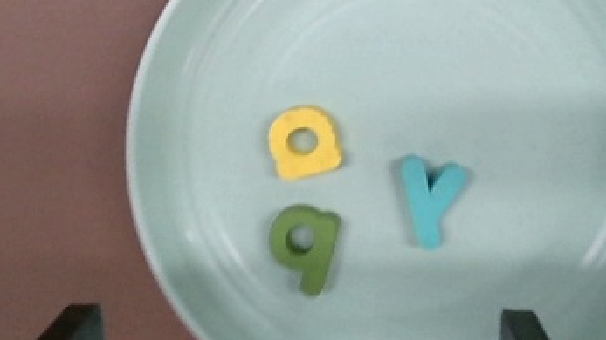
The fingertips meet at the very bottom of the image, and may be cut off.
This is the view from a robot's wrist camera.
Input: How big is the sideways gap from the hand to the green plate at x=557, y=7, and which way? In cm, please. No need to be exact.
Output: Right 8 cm
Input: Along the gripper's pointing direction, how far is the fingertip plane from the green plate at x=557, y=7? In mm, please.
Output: 84 mm
